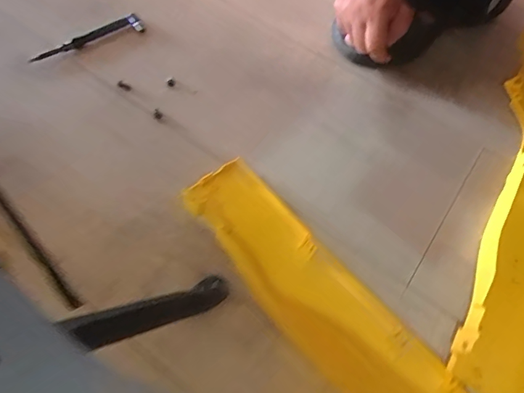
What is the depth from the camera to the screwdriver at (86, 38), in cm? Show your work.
Opposite edges: (28, 60), (144, 29)
True span parallel to the image plane ≈ 15.7 cm
Span in pixels = √((144 − 28)² + (60 − 29)²) = 120 px
Focal length ≈ 430 px
Depth = focal length × true span / span in pixels = 430 × 15.7 / 120 = 56.3 cm
